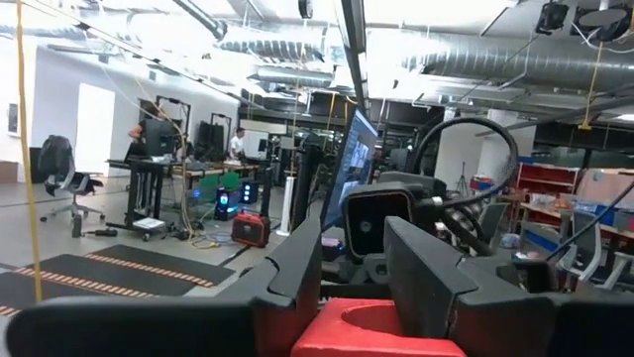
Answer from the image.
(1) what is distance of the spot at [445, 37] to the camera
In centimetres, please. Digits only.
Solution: 381.5
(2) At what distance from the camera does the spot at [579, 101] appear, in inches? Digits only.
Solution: 184.2
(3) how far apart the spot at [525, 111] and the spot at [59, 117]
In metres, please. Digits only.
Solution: 7.092
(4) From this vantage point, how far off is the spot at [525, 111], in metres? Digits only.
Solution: 5.002
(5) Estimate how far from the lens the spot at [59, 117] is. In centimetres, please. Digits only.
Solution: 469.8
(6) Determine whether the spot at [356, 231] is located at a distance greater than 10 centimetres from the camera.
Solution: Yes
